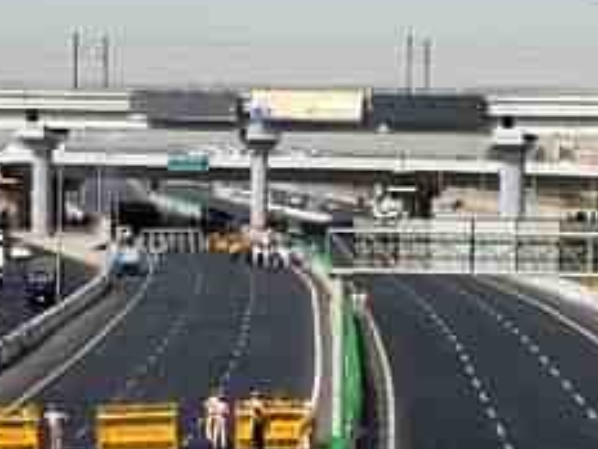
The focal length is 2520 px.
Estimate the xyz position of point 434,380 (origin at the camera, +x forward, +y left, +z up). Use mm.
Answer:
(78556, -4230, -4871)

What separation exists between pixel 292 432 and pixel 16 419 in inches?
246

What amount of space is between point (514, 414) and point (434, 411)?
2.18 metres

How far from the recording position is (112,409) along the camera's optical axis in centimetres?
6423

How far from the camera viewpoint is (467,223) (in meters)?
59.1

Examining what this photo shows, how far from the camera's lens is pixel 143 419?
5771 cm

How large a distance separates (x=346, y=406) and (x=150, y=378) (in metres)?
18.6

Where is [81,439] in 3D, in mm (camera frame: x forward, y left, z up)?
(59644, 5168, -5103)

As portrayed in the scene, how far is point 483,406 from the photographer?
69.6 metres

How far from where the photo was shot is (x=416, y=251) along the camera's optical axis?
190 ft

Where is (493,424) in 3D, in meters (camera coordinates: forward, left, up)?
(64.45, -5.00, -5.12)

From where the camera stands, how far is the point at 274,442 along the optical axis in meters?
56.9

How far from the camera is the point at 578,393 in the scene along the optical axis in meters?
73.8

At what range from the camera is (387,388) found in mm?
75383

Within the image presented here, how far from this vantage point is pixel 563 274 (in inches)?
2360
